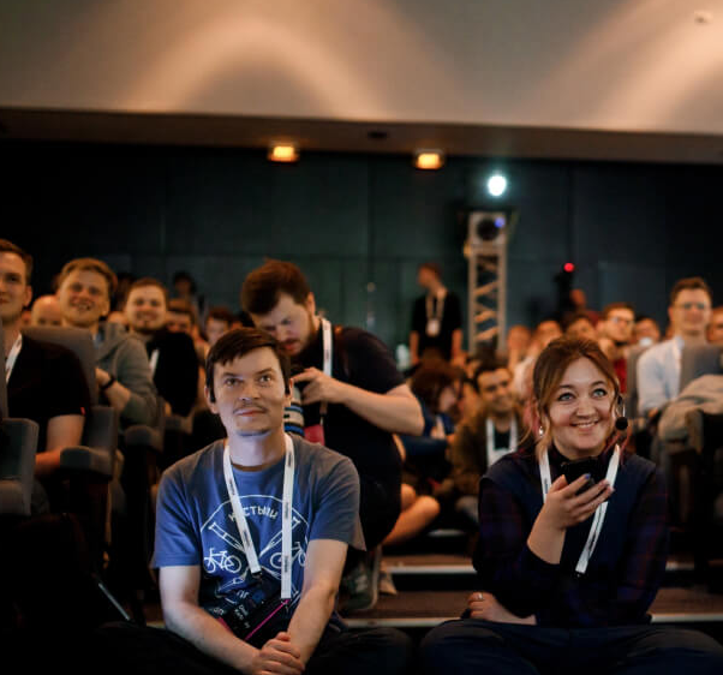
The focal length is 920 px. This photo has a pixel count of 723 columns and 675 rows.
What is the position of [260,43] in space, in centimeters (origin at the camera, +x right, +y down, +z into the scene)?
(-67, -193, 622)

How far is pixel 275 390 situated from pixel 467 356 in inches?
188

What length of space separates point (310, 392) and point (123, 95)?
4.43m

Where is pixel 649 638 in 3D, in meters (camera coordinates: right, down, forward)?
(0.55, 0.58, 1.72)

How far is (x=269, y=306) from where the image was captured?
2.40 m

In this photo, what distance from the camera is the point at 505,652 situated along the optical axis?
168cm

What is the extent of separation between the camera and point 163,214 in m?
8.18

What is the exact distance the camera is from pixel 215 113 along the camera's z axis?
6.32m

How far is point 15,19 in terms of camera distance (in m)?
6.08

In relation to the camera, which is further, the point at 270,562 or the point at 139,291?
the point at 139,291

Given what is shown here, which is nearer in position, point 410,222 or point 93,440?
point 93,440

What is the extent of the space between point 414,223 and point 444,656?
22.3 feet

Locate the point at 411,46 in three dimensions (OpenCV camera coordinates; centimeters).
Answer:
(34, -195, 627)

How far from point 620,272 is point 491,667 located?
714 centimetres

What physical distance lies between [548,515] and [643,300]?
23.0ft

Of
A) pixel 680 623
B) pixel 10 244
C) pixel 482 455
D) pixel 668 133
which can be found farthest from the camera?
pixel 668 133

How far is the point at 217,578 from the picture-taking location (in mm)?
1853

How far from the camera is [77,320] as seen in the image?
134 inches

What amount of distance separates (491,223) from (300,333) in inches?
223

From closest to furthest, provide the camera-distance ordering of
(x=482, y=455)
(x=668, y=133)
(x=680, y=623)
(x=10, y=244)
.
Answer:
(x=680, y=623)
(x=10, y=244)
(x=482, y=455)
(x=668, y=133)

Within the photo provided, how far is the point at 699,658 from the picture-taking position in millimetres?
1665

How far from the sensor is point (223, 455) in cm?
194

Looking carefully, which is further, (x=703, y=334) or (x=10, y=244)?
(x=703, y=334)
